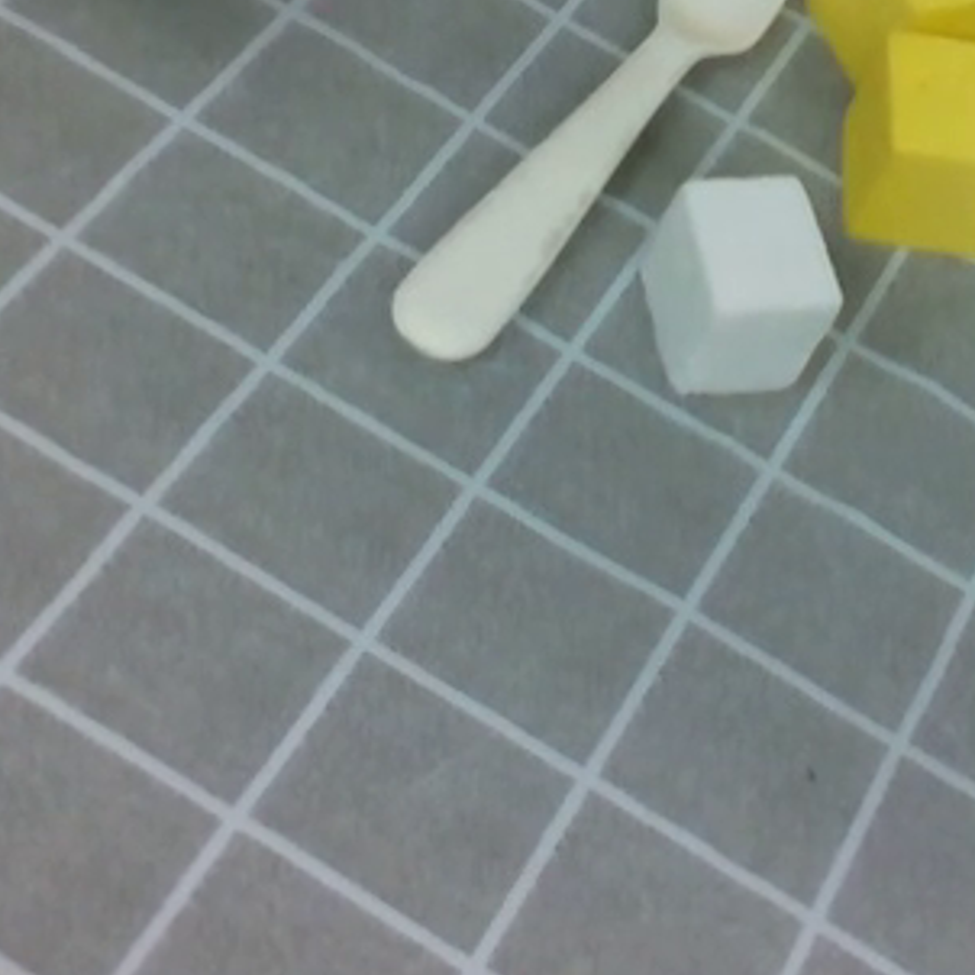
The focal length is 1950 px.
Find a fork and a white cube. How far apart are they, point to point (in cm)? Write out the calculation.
Fork: at (453, 308), depth ≈ 39.0 cm
White cube: at (740, 279), depth ≈ 37.8 cm
Offset across the image ≈ 5.7 cm
Depth offset = 39.0 - 37.8 = 1.2 cm
Distance = √(offset across the image² + depth offset²) = √(5.7² + 1.2²) = 5.8 cm
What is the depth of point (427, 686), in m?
0.355
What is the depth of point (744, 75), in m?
0.457
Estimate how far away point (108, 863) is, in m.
0.325
